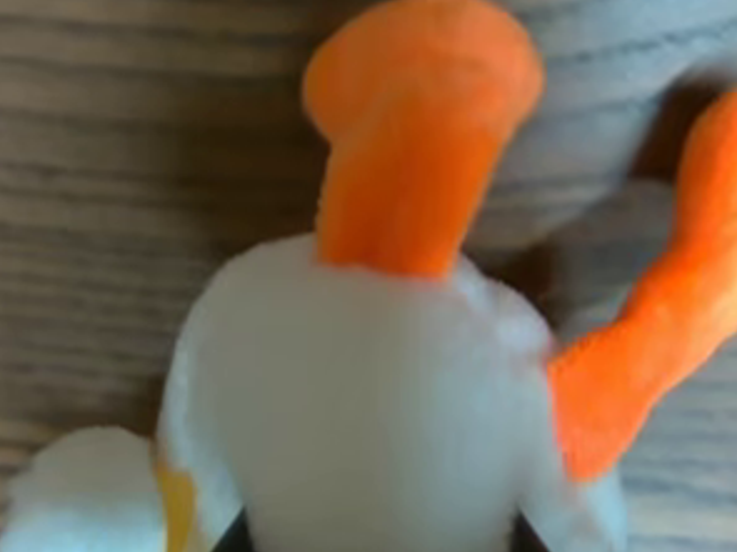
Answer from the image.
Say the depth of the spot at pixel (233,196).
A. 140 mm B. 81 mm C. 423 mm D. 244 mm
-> A
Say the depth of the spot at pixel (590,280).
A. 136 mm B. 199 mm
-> A
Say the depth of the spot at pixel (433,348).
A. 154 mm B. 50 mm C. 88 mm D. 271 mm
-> C
